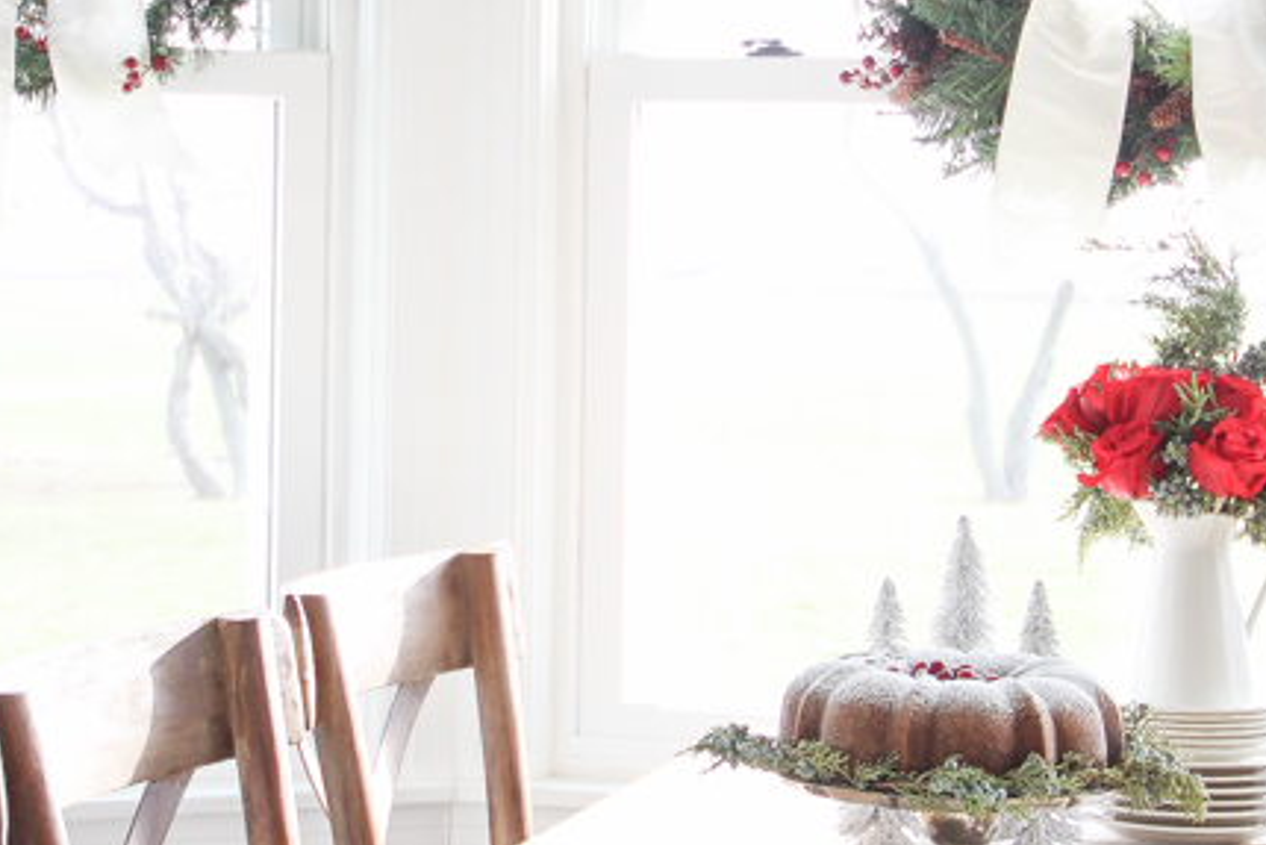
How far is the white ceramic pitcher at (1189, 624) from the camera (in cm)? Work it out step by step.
Endpoints: (1200, 514), (1200, 710)
True size: about 16.6 cm
Apparent size = 710 - 514 = 196 px
Focal length: about 2580 px
Distance = focal length * true size / apparent size = 2580 * 16.6 / 196 = 218.5 cm
